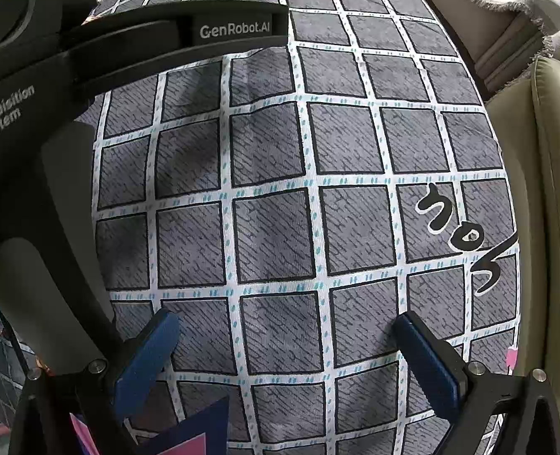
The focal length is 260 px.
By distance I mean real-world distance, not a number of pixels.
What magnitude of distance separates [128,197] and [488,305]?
0.21m

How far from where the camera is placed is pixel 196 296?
0.11 meters

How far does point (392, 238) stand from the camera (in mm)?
112

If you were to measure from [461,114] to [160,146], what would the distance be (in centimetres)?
17.7

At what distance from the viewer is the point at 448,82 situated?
122 mm

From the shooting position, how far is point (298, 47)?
128 millimetres

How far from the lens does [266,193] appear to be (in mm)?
118

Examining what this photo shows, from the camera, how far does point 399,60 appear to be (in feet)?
0.41

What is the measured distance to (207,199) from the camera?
11.9cm

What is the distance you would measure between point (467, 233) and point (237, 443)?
0.17m

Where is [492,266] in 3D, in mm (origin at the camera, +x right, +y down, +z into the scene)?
(119, 20, 107)

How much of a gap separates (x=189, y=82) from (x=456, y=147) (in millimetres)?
158

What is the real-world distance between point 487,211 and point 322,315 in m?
0.11

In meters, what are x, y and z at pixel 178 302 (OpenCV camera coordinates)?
(-0.048, 0.035, 0.113)

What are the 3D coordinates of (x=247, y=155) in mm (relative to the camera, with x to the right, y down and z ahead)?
(-15, -35, 120)

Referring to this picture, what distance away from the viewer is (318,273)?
0.368ft

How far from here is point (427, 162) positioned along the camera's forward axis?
11.6 cm

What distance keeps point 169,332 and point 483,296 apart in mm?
161
